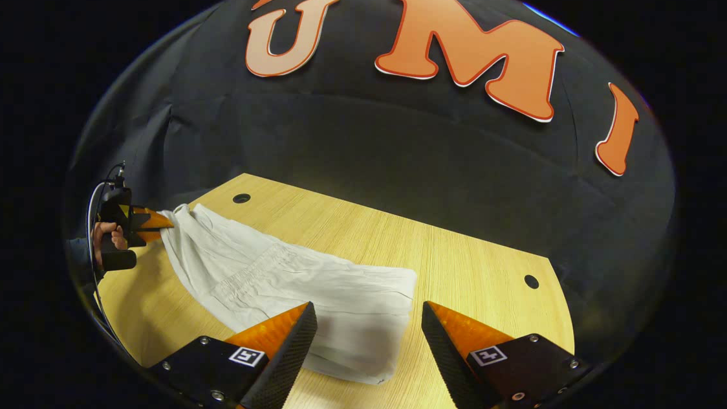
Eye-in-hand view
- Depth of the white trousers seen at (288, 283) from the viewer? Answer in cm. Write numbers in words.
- Thirty centimetres
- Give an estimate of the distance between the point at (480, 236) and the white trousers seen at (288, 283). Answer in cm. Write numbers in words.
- Fifty centimetres
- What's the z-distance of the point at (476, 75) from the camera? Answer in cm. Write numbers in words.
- Twenty-seven centimetres
